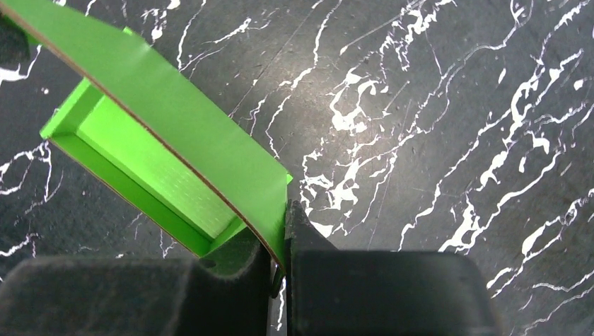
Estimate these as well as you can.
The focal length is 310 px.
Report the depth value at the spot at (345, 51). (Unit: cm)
20.6 centimeters
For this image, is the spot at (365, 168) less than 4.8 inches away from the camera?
nope
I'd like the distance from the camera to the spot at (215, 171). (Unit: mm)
107 millimeters
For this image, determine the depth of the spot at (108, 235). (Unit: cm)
21.9 centimeters
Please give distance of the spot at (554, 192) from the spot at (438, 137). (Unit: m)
0.108 meters
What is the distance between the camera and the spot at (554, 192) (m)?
0.236 meters
